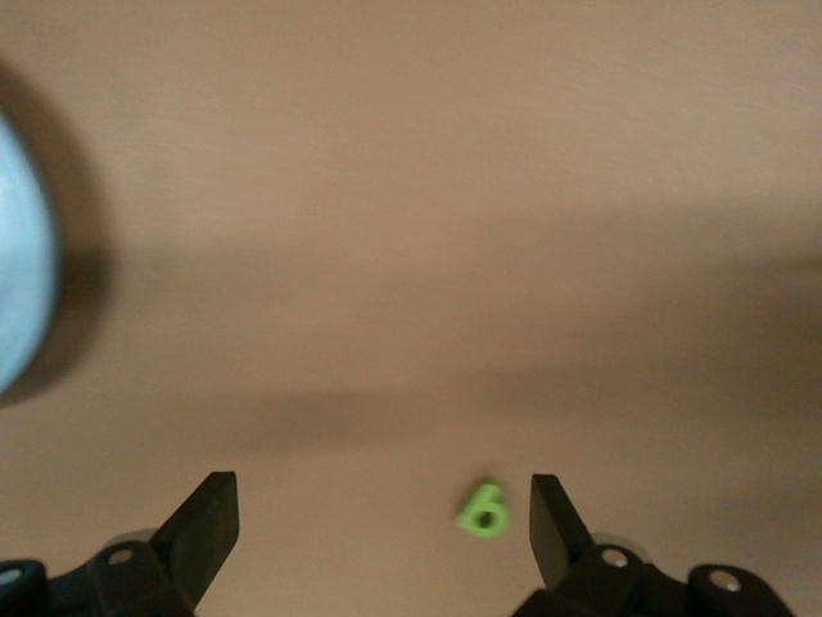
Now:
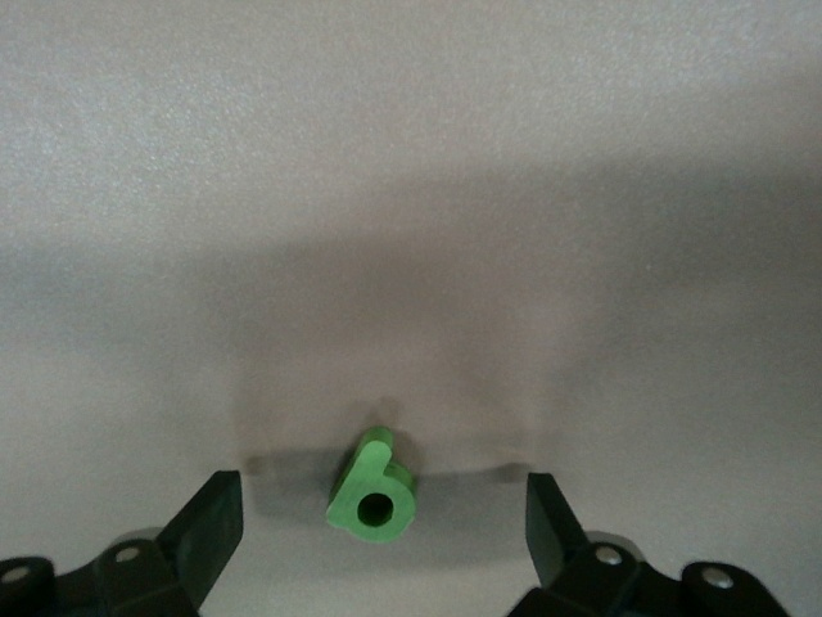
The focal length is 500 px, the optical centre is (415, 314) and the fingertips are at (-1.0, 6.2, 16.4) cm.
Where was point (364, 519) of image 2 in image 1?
[476, 524]
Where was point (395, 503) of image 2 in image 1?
[496, 516]
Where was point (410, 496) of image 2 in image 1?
[507, 513]
